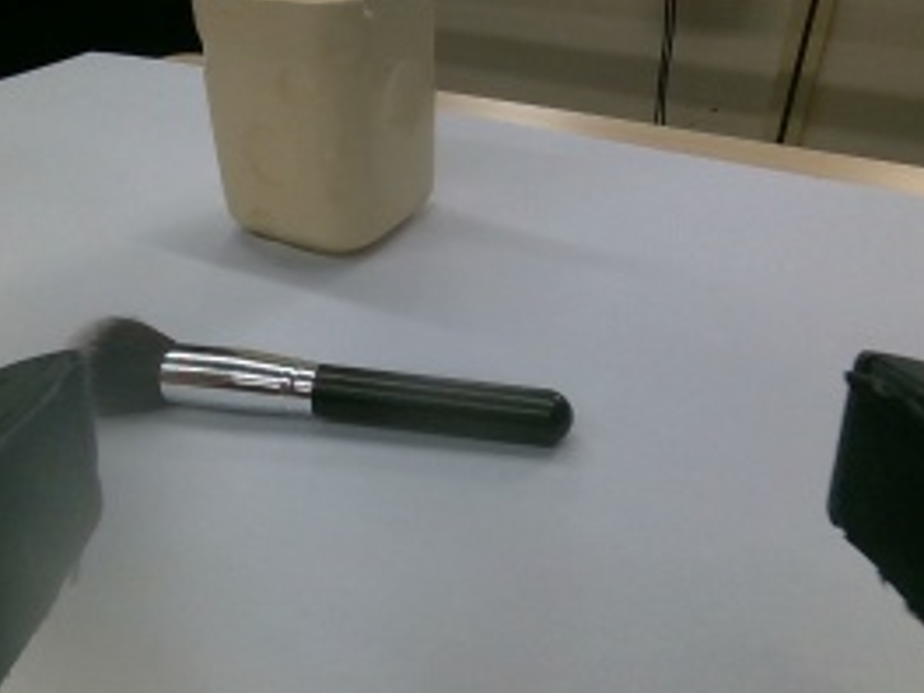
Q1. Which is safer from a crop that removes the top part of the photo, the silver ferrule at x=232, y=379 or the cup?
A1. the silver ferrule

Q2. Which way should the silver ferrule be pushed to move it toward the nearest side edge of the photo, right or left?
A2. left

Q3. If both sat the same distance from one lamp, which of the cup or the silver ferrule would cast the smaller shadow?
A3. the silver ferrule

Q4. If an opening were sized for the silver ferrule but the cup needed to pass through, would it be too wide or too narrow?
A4. too narrow

